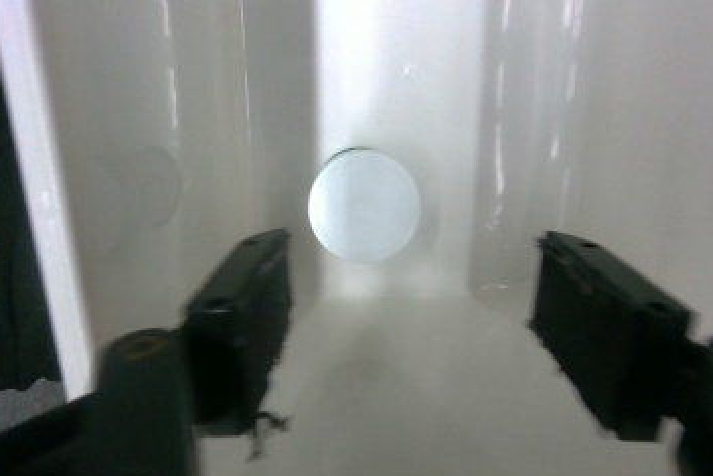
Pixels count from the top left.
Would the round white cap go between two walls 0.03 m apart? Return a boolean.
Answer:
false
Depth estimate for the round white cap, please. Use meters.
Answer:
0.169 m
